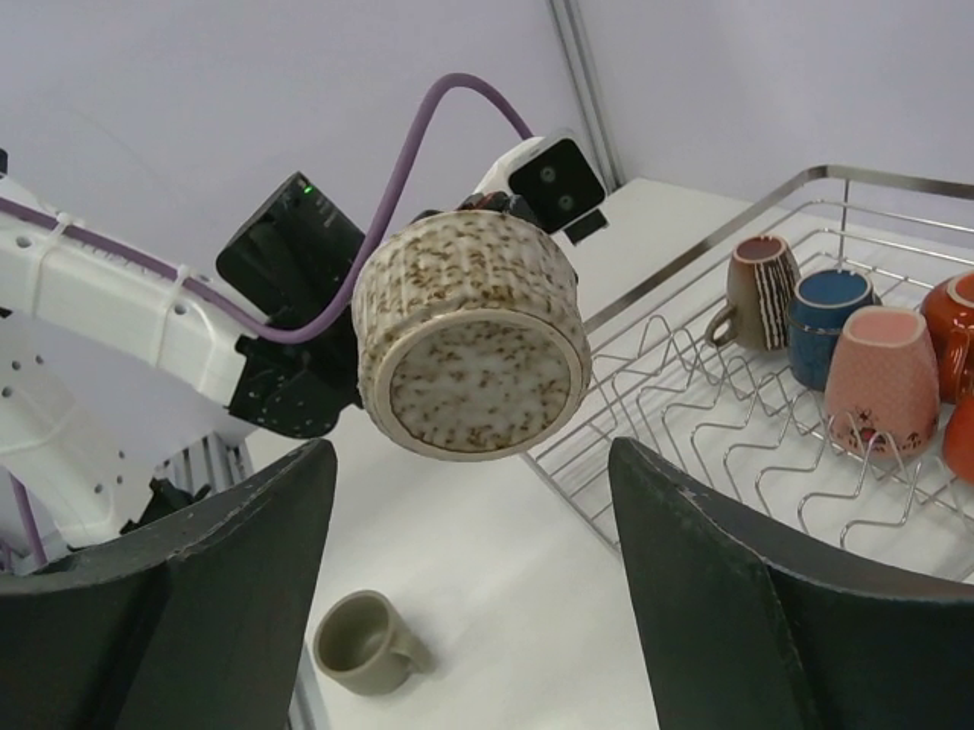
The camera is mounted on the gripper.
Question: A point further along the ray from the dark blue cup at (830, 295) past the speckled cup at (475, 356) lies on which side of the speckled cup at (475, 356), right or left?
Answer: left

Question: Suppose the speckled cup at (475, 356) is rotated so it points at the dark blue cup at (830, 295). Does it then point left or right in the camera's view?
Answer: right

